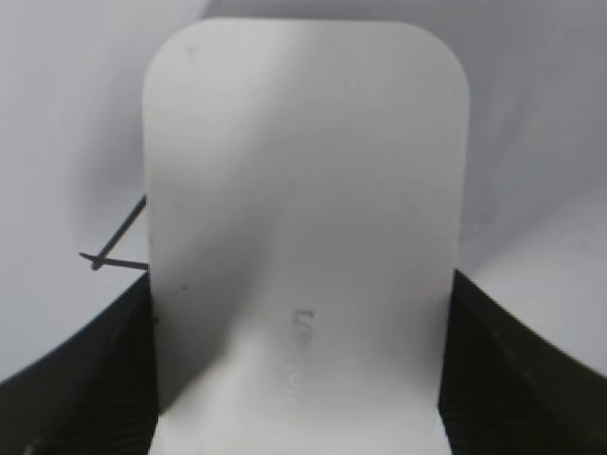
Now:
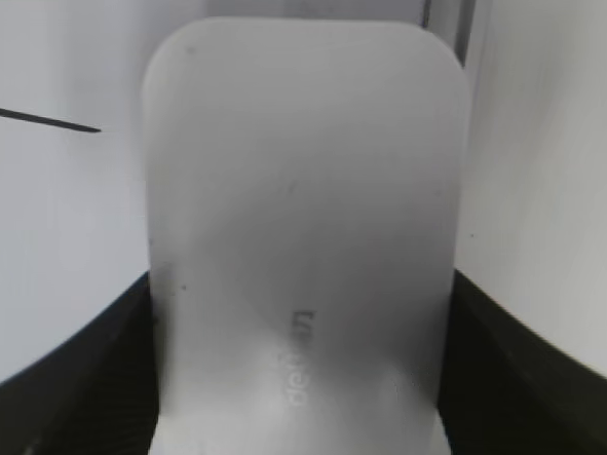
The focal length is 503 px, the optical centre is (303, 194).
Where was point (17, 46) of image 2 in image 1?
out of view
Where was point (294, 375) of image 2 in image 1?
moved
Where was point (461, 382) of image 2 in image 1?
on the gripper
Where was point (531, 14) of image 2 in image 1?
out of view
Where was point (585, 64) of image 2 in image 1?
out of view
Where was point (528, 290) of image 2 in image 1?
out of view
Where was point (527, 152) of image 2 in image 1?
out of view
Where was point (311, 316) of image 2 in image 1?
moved
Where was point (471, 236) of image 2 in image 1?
out of view
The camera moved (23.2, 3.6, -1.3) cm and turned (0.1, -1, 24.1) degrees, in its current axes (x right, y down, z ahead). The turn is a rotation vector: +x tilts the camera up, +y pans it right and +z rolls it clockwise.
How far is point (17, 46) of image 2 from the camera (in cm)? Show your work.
Same point in image 1: out of view, so can't triangulate
Depth ~ 15.2 cm
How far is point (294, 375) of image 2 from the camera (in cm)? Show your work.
Same point in image 1: it moved, so can't triangulate
Depth ~ 10.1 cm
